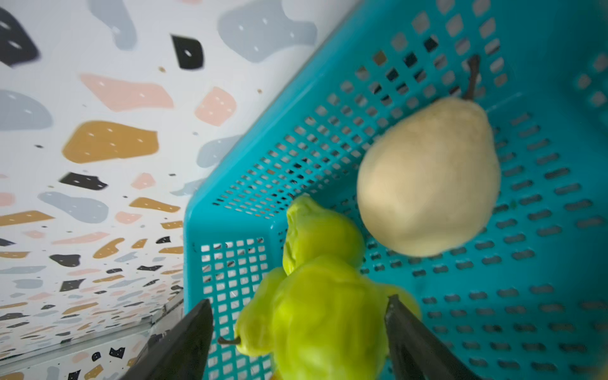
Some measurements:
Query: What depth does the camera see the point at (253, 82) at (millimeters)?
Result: 139 millimeters
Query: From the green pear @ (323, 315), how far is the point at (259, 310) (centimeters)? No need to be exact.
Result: 9 centimeters
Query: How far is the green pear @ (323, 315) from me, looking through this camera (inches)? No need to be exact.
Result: 5 inches
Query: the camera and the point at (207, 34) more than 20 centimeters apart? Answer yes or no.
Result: no
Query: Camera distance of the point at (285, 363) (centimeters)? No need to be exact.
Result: 12 centimeters
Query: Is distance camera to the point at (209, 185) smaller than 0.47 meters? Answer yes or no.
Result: yes
